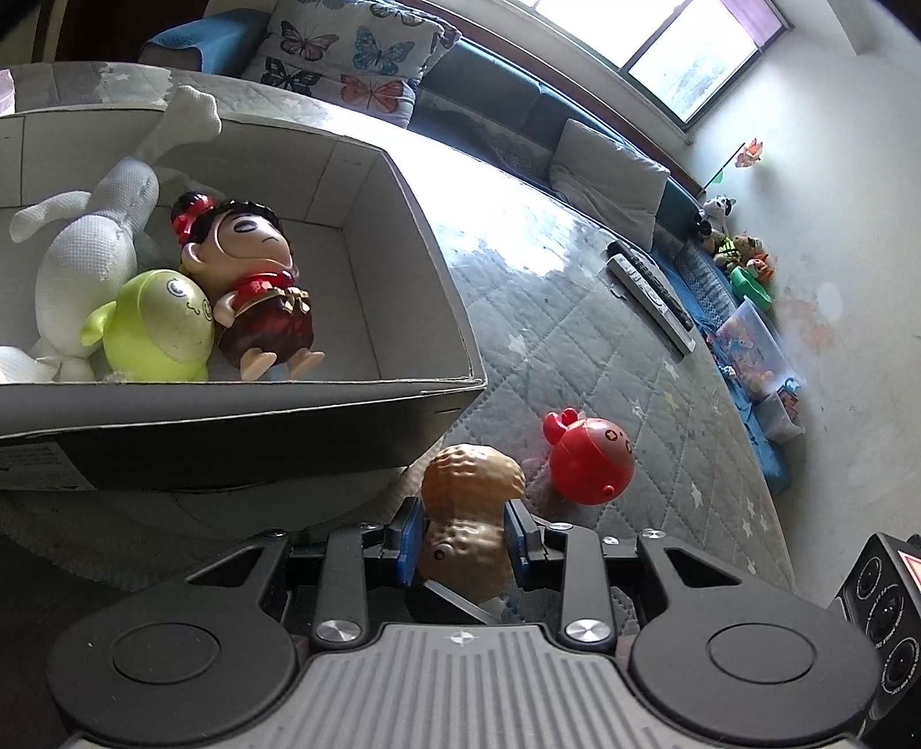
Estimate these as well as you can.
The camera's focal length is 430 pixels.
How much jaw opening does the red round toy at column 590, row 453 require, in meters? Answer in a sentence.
The span of the red round toy at column 590, row 453 from edge to edge is 0.046 m.

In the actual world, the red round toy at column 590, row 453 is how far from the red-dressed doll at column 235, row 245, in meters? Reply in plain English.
Straight-line distance, the red round toy at column 590, row 453 to the red-dressed doll at column 235, row 245: 0.196 m.

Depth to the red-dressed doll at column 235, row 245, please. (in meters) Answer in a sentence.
The red-dressed doll at column 235, row 245 sits 0.154 m from the camera.

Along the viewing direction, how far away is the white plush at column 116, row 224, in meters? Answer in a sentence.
Looking through the camera, the white plush at column 116, row 224 is about 0.123 m away.

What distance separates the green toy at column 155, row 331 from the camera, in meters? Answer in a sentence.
The estimated depth of the green toy at column 155, row 331 from the camera is 0.118 m.

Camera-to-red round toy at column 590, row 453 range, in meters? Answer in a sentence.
The scene depth at the red round toy at column 590, row 453 is 0.214 m.

